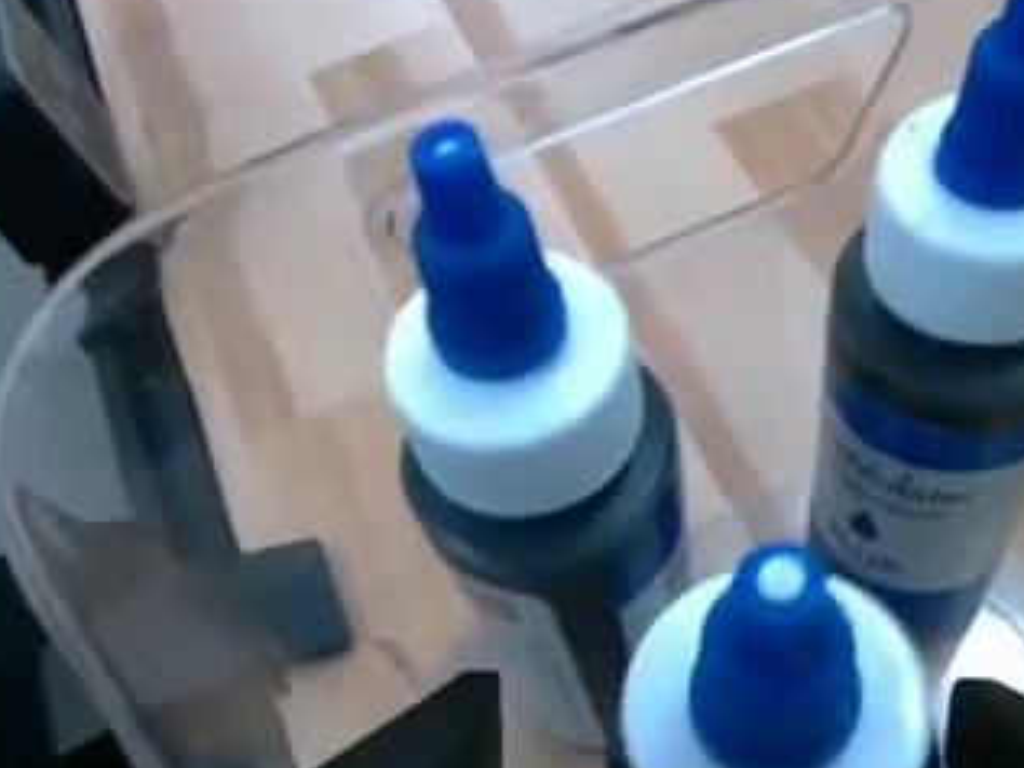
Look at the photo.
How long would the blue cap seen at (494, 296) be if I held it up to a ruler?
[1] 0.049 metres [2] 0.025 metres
2
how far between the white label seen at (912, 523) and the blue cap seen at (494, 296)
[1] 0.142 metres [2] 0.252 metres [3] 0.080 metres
3
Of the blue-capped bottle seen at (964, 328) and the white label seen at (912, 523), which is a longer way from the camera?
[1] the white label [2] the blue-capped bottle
1
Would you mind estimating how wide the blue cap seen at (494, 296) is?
0.011 metres
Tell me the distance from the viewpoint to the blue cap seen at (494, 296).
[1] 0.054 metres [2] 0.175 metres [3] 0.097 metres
3
